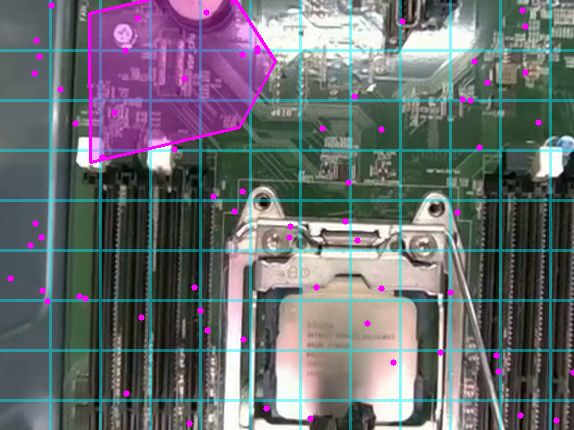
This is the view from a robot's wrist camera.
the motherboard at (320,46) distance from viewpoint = 17.6 cm
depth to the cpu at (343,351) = 16.8 cm
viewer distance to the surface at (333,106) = 17.6 cm
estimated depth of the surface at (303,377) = 16.8 cm
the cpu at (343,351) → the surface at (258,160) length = 6.7 cm
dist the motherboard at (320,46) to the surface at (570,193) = 9.2 cm
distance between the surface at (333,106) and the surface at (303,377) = 8.8 cm
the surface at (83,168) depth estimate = 17.4 cm
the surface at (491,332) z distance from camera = 17.2 cm
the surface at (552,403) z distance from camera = 17.1 cm
